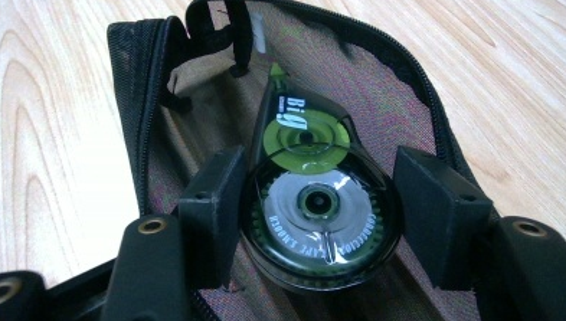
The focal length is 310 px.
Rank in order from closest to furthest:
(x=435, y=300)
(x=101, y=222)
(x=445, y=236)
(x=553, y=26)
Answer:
(x=445, y=236)
(x=435, y=300)
(x=101, y=222)
(x=553, y=26)

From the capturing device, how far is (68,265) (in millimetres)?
149

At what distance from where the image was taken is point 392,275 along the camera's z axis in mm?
144

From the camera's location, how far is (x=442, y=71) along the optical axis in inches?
7.59

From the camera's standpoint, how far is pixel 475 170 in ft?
0.543

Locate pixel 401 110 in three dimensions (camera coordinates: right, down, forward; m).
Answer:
(0.067, -0.029, 0.177)

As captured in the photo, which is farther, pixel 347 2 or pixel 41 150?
pixel 347 2

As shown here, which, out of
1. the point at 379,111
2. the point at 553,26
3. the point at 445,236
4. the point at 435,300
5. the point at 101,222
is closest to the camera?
the point at 445,236

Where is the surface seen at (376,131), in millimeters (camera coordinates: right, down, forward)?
(53, -16, 175)

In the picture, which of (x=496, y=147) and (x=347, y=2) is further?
(x=347, y=2)

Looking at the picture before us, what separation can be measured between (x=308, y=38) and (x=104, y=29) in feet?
0.456

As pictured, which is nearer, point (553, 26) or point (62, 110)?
point (62, 110)

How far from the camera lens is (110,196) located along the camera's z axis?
0.535ft

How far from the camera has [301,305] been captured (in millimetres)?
127

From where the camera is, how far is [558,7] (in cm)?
21.4

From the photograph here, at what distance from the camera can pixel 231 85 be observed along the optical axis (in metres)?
0.189

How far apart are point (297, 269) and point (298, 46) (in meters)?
0.149

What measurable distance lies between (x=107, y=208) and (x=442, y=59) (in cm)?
21.4

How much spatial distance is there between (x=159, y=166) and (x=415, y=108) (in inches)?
5.66

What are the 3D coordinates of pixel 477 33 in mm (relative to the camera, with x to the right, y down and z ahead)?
(130, -85, 205)

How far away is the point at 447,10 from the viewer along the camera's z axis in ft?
0.703

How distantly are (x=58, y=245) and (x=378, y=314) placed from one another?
154mm
